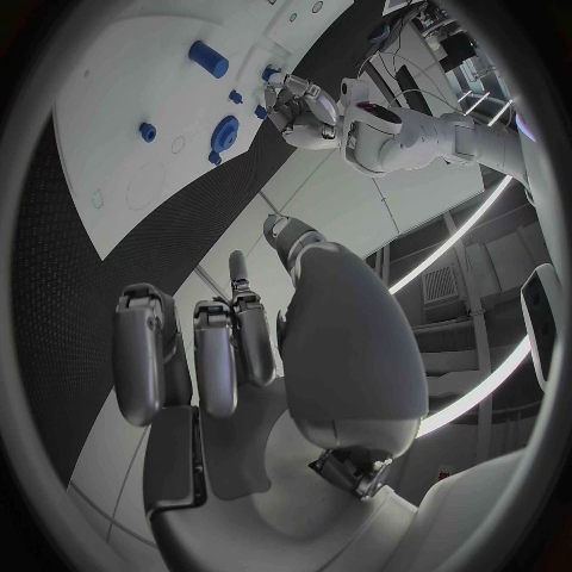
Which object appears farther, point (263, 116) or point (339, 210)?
point (339, 210)

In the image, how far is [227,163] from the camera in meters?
0.359

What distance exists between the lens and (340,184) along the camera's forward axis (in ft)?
4.292

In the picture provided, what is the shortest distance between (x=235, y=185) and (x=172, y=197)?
369mm

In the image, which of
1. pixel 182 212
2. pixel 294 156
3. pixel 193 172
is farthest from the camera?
pixel 294 156

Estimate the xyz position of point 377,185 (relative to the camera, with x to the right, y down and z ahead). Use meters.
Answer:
(0.861, -0.735, 1.198)

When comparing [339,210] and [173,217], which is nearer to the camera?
[173,217]

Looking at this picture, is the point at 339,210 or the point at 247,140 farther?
the point at 339,210

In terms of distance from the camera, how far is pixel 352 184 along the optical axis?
1.272 meters

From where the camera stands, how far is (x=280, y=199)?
149.3 cm

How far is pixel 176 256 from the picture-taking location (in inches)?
18.63

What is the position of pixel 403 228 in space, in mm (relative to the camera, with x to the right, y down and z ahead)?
(1185, -457, 1270)

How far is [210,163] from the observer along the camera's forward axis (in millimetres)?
275

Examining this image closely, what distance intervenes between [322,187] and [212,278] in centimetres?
120.5

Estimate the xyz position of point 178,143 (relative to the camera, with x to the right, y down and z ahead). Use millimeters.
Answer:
(-143, -158, 160)

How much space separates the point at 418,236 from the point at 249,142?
10.037 feet

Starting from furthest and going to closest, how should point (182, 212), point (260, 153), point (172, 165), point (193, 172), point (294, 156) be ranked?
point (294, 156) > point (260, 153) > point (182, 212) > point (193, 172) > point (172, 165)

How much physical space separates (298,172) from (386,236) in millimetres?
996

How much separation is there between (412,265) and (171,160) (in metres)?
3.236

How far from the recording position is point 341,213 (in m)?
1.409

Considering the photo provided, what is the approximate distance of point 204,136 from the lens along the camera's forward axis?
0.198 metres

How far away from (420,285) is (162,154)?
3031mm

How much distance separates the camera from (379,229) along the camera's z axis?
1360mm
